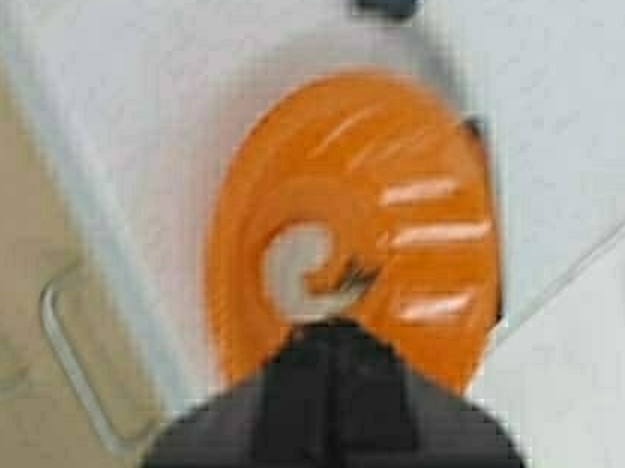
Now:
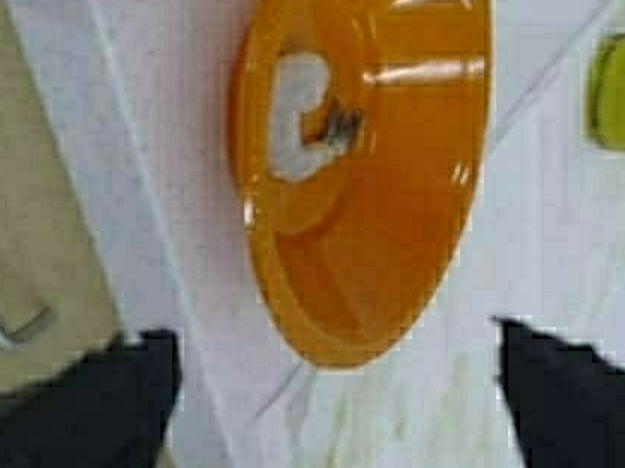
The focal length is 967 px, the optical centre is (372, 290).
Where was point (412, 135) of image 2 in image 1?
[425, 286]
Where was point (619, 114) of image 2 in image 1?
out of view
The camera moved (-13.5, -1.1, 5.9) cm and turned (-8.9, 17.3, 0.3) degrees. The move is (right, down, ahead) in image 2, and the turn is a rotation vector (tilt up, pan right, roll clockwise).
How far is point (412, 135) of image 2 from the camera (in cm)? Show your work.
Same point in image 1: (425, 286)
Lens distortion: small
Without the rotation = (425, 286) rotated by (8.9, -17.3, -0.3) degrees = (126, 131)
Shift in x = 126 - 412 = -286 px
Pixels from centre = 126 - 372 = -246 px
Depth = (focal length × move right - pixels from centre × move ahead) / shift = (967 × (-13.5) - (-246) × 5.9) / (-286) = (-13054.5 - (-1451.4)) / (-286) = -11603.1 / (-286) = 40.6 cm
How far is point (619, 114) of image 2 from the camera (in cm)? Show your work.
Same point in image 1: out of view, so can't triangulate
Depth by eye ≈ 65.5 cm
